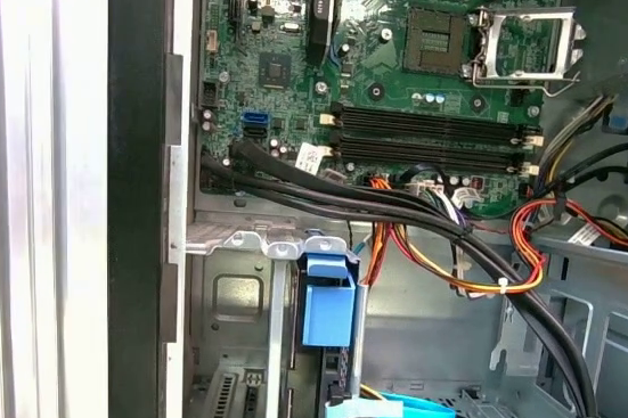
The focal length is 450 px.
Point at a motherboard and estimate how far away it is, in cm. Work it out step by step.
Location: (348, 82)
Endpoints: (200, 103), (541, 103)
Size in the image = 541 - 200 = 341 px
Physical size: about 24.5 cm
Distance from the camera = focal length * physical size / size in the image = 450 * 24.5 / 341 = 32.3 cm
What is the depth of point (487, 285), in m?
0.260
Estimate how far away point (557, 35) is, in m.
0.303
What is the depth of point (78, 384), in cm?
17.1
